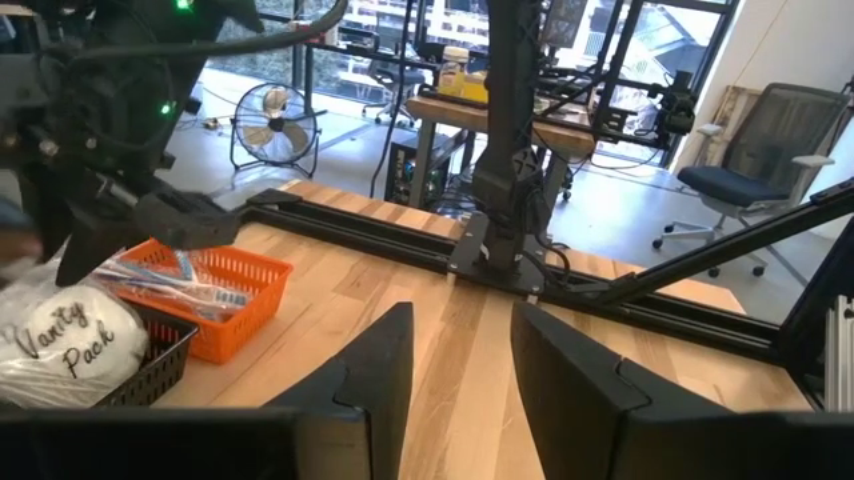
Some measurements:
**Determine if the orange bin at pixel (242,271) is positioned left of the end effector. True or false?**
True.

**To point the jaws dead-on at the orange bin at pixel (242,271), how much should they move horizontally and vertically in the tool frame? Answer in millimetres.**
Left 210 mm; down 128 mm.

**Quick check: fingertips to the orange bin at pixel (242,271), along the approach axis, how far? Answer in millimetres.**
323 mm.

